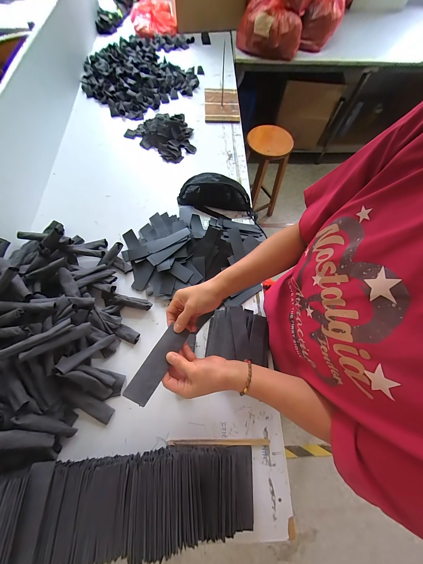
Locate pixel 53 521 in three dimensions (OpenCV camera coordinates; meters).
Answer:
(-0.321, 0.487, 0.405)

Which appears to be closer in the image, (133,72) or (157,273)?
(157,273)

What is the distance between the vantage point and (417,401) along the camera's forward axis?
0.610 ft

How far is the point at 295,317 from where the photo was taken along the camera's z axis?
1.218 ft

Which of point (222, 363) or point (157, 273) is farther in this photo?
point (157, 273)

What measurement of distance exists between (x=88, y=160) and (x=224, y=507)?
1.48m

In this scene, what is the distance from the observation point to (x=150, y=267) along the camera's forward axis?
70.7cm

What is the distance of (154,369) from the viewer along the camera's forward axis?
36.7 centimetres

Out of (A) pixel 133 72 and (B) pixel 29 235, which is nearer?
(B) pixel 29 235

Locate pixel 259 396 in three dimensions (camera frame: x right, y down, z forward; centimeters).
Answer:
(8.2, 19.6, 34.1)

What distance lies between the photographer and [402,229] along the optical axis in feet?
0.67

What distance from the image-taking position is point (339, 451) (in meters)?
0.28

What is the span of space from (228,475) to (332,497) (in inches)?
45.87

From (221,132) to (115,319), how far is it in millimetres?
1024

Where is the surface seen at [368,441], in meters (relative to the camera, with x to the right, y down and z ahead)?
(0.191, 0.193, 0.242)

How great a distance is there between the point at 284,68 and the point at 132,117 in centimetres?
107.9

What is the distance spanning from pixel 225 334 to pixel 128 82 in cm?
137.2

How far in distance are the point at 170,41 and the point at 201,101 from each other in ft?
2.08

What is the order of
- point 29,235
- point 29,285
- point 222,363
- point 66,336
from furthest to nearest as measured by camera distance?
point 29,235
point 29,285
point 66,336
point 222,363

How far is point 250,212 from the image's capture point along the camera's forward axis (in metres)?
0.82

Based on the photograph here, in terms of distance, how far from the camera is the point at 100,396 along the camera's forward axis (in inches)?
21.98

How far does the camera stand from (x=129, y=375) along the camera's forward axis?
23.28 inches

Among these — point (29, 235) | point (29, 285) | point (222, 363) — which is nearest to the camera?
point (222, 363)
